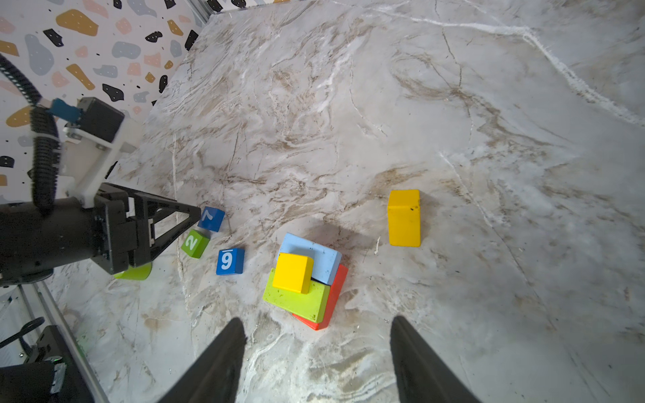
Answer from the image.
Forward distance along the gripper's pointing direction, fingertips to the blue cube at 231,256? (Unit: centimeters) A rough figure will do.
about 17 cm
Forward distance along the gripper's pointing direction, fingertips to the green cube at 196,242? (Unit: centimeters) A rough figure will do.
about 20 cm
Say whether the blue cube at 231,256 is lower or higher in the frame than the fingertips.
higher
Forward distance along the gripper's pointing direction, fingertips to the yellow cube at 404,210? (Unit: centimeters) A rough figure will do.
about 13 cm
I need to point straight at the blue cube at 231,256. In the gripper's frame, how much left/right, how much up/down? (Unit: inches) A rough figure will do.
left by 4 in, then down by 4 in
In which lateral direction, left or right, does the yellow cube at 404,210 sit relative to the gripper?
right
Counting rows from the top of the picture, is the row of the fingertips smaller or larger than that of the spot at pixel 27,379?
smaller
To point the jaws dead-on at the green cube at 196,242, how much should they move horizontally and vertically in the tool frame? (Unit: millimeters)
left by 169 mm, then down by 107 mm
